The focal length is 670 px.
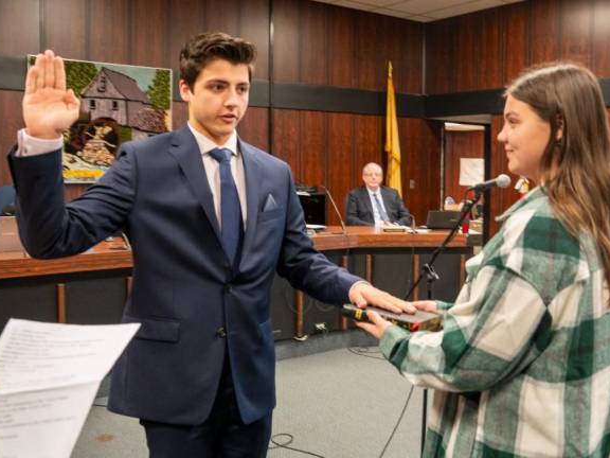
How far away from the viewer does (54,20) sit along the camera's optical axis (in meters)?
6.54

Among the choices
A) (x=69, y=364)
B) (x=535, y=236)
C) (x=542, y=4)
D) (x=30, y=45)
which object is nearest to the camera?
(x=69, y=364)

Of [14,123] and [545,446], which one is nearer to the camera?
[545,446]

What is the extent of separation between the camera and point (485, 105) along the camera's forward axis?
866 cm

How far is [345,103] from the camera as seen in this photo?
28.4 feet

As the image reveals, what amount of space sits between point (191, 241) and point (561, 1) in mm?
7612

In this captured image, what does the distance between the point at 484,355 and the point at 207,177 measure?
780mm

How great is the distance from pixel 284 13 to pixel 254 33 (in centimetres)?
54

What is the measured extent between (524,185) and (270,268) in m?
6.77

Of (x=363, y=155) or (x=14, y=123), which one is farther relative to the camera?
(x=363, y=155)

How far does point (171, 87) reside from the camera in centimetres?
722

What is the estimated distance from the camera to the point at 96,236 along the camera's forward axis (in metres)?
1.52

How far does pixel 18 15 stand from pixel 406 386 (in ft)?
16.2

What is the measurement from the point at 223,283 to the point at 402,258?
4.06 meters

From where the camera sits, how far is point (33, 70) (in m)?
1.24

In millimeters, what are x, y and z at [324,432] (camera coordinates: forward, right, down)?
(3690, 109, 1124)

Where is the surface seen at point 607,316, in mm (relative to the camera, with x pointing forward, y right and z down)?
(1280, 587, 170)

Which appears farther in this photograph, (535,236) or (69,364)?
(535,236)

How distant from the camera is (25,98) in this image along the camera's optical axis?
4.05ft

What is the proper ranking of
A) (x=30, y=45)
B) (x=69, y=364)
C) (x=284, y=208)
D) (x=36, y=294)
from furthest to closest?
(x=30, y=45) > (x=36, y=294) > (x=284, y=208) > (x=69, y=364)

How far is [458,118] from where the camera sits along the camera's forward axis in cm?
938

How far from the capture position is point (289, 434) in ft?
11.9

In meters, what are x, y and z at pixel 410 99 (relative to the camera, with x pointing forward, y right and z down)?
(9.29, 1.48, -1.82)
